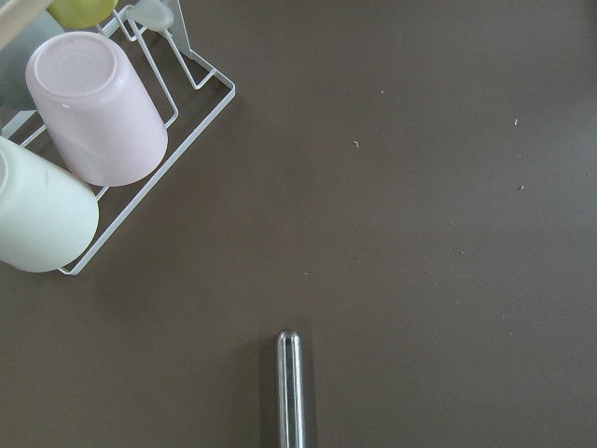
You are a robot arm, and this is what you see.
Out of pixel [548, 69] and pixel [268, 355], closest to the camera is pixel [268, 355].
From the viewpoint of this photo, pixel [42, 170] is 25.4 cm away.
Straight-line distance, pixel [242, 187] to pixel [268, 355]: 15.6 cm.
